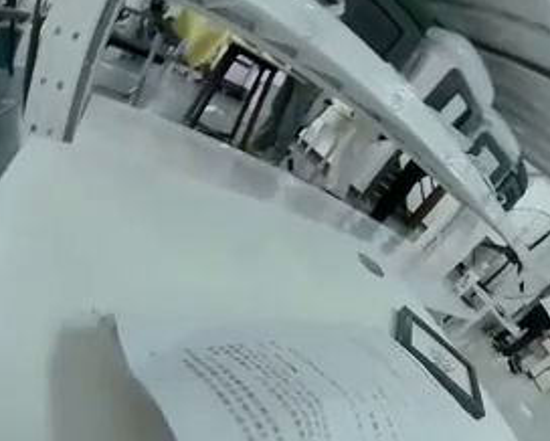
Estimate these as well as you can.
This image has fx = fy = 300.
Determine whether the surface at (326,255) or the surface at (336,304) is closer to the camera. The surface at (336,304)
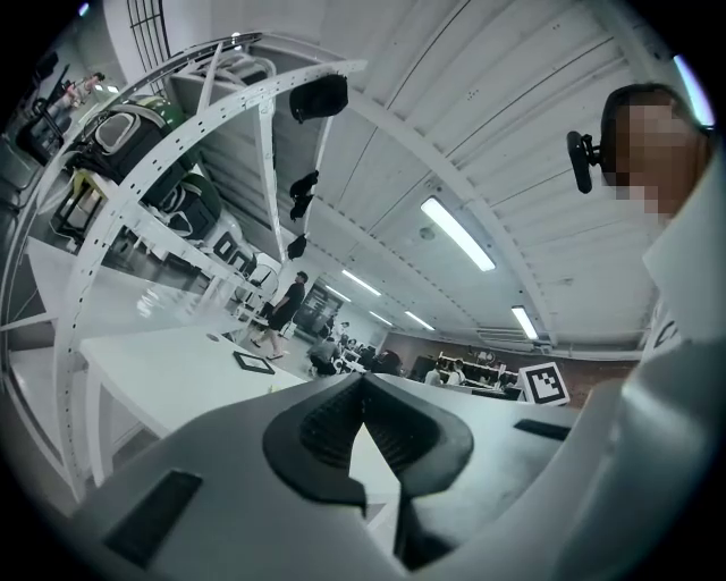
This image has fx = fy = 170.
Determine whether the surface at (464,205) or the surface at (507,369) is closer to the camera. The surface at (464,205)
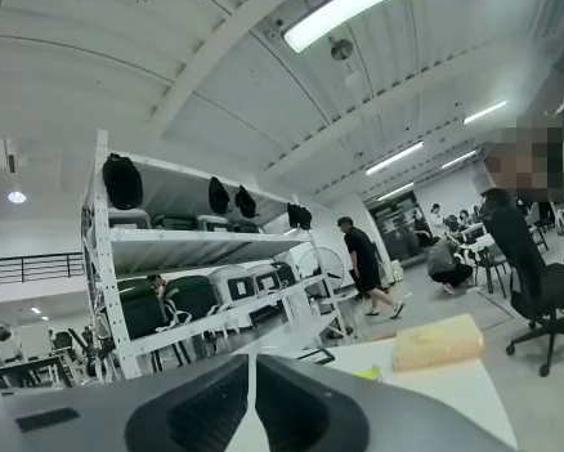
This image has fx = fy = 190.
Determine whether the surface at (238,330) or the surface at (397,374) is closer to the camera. The surface at (397,374)
